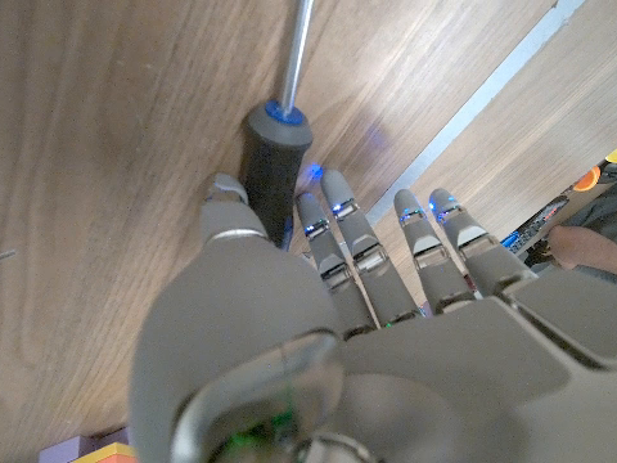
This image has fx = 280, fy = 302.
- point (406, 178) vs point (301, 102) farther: Point (406, 178).
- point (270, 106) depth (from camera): 10.9 cm.
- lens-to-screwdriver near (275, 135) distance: 10.5 cm.
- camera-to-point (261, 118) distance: 10.7 cm.
